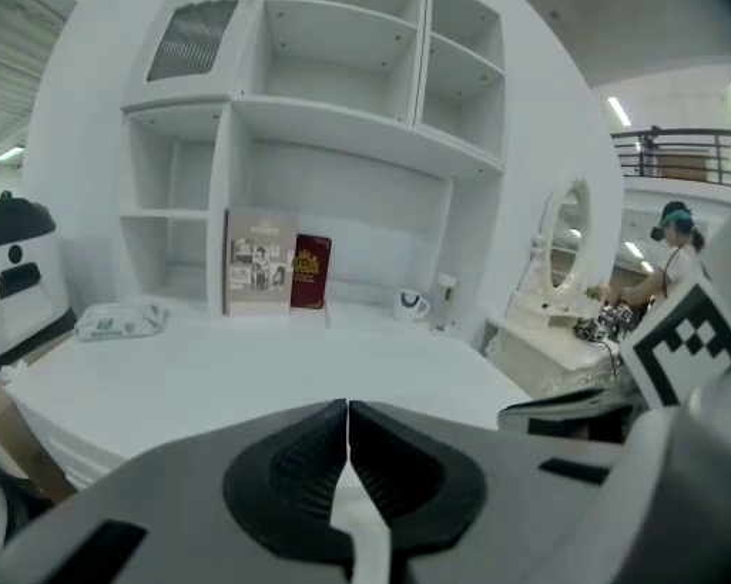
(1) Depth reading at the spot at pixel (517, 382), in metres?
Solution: 0.794
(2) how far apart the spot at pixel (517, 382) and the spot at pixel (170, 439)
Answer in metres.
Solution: 1.110
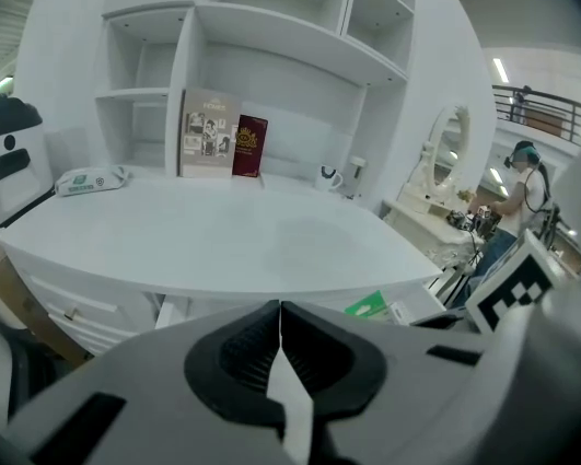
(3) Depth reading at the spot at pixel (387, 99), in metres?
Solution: 0.477
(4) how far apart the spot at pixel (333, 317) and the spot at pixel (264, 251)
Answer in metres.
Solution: 0.188
